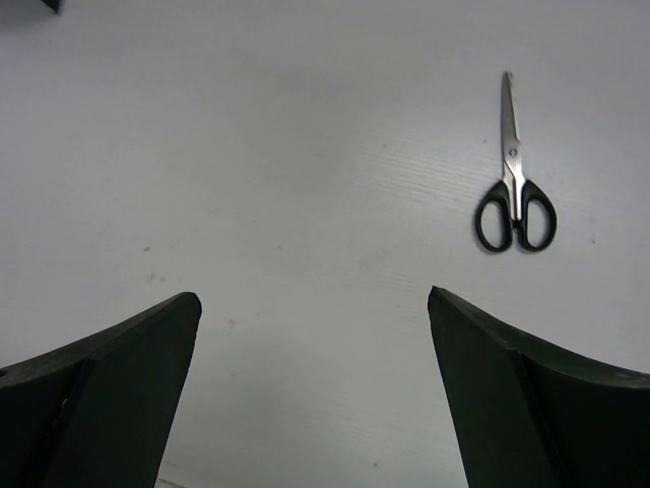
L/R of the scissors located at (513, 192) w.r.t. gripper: right
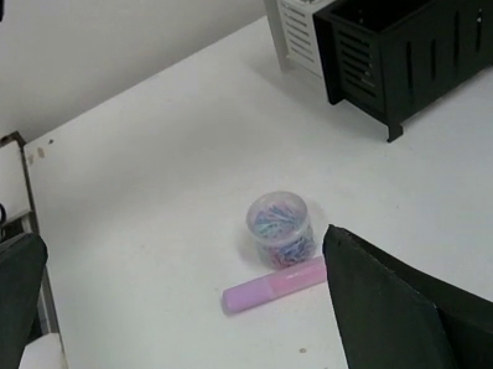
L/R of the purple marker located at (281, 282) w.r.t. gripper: right
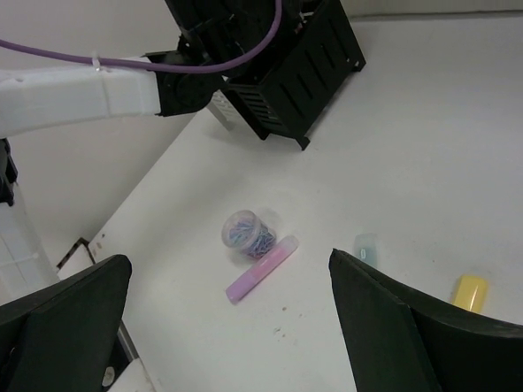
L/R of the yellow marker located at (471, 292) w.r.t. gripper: right
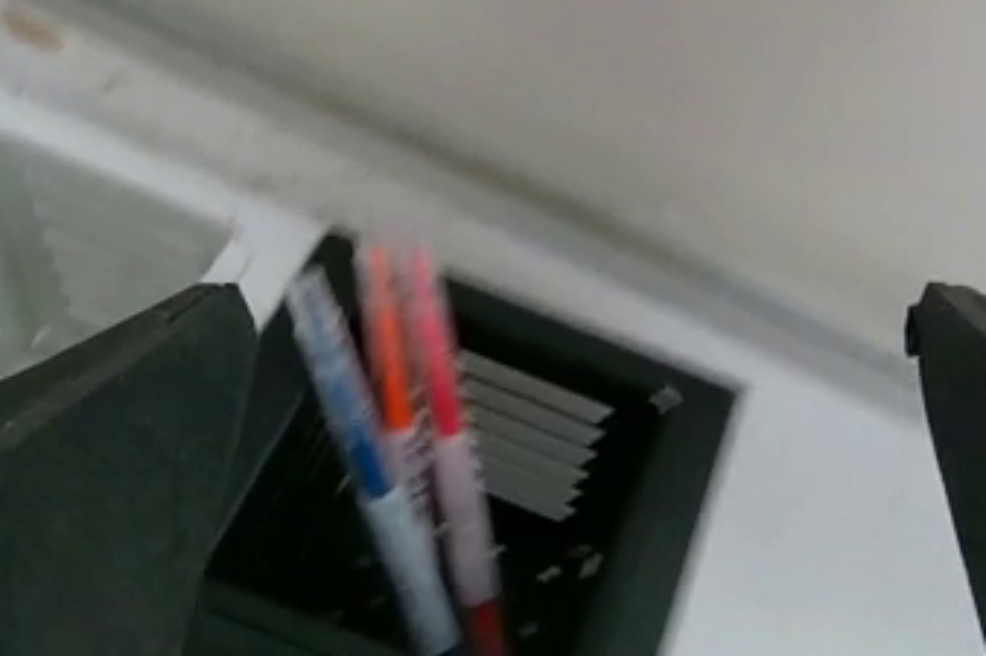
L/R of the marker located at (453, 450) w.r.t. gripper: left
